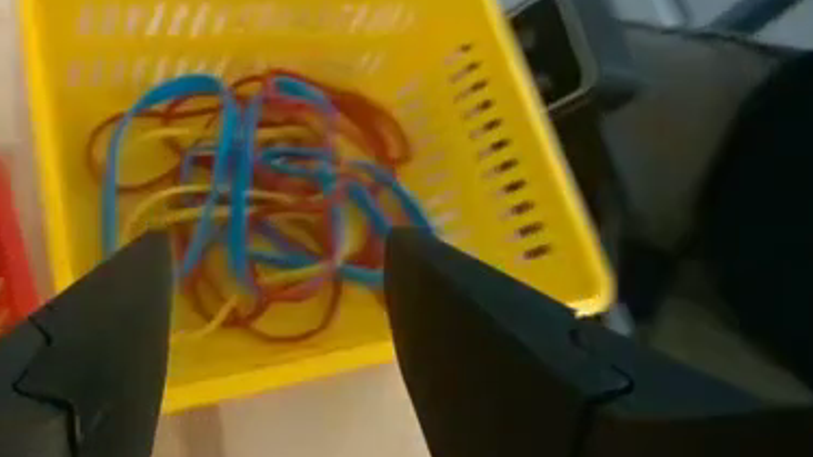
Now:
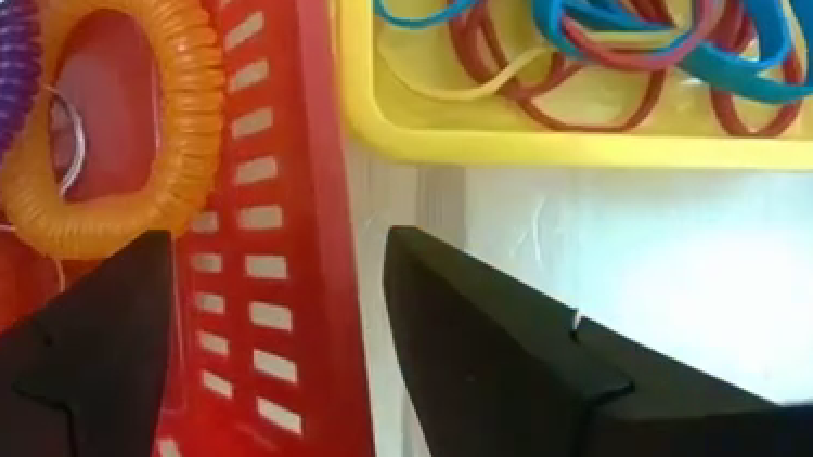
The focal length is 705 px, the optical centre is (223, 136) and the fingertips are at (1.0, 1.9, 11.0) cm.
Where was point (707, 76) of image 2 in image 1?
[366, 283]
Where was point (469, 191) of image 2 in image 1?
[226, 432]
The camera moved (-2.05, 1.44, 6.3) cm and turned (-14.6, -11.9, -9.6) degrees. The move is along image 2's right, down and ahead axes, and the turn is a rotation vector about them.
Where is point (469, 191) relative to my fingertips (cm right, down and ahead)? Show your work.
Match in image 1: (226, 432)
Lens distortion: small
With the camera's turn undone = (226, 432) rotated by (14.6, 11.9, 9.6) degrees = (337, 249)
Shift in x = 337 - 469 = -132 px
Pixels from centre = 337 - 223 = 114 px
Depth = (focal length * move right - pixels from centre * move ahead) / shift = (705 * (-2.05) - 114 * 6.3) / (-132) = (-1445.25 - 718.2) / (-132) = -2163.45 / (-132) = 16.4 cm
Right of the camera = (x - centre x) * depth / focal length = (469 - 223) * 16.4 / 705 = 5.7 cm
Down from the camera = (y - centre y) * depth / focal length = (191 - 136) * 16.4 / 705 = 1.3 cm
From the fingertips = (right, down, depth) - fingertips = (5.7, 1.3, 16.4) - (1.0, 1.9, 11.0) = (4.7, -0.6, 5.4) cm
Between the fingers? no
